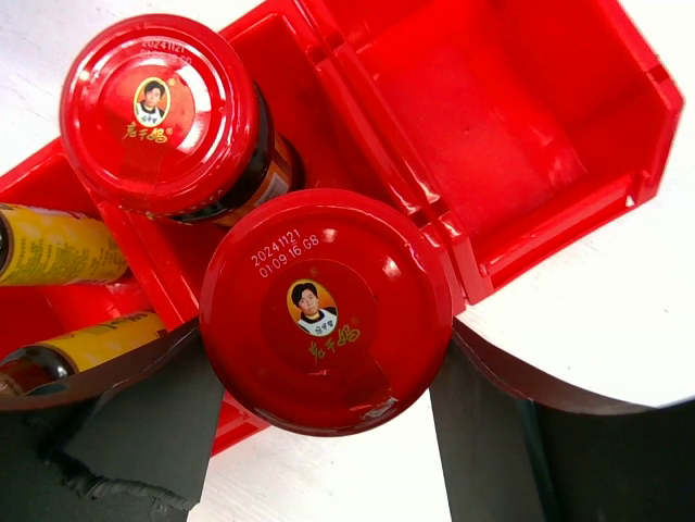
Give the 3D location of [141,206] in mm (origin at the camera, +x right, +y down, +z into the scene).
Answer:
(-67, -20, 138)

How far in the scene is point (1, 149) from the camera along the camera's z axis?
0.282m

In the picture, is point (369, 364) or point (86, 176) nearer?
point (369, 364)

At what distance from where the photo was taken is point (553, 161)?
0.260m

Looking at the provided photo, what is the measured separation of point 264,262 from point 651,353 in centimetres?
26.7

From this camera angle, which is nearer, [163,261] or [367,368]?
[367,368]

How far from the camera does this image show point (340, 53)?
191 mm

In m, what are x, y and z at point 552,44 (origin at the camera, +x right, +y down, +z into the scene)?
(0.109, -0.119, 0.224)

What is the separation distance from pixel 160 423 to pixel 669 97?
0.232 metres

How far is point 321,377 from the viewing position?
0.112 meters

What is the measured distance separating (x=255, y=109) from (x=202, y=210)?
1.54 inches

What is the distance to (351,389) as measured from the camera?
4.40 inches

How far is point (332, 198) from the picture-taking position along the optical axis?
10.9cm

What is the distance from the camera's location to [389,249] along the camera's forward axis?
4.30 inches

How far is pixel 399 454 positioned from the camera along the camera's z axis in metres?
0.273

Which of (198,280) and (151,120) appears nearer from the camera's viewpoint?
(151,120)

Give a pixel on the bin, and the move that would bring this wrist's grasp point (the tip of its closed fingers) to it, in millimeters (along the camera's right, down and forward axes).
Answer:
(521, 121), offset (114, -107, 112)

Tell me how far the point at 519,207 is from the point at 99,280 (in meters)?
0.254
